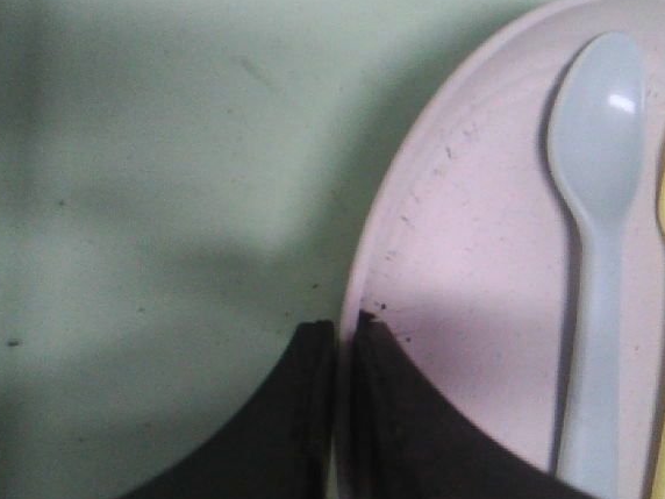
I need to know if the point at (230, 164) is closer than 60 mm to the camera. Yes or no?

No.

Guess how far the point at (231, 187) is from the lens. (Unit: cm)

13.4 cm.

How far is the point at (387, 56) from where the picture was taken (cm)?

15.6 cm.

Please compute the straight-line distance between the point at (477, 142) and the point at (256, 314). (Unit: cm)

7.3 cm.

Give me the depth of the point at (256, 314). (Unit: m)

0.134 m.

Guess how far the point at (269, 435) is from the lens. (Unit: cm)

7.5 cm.

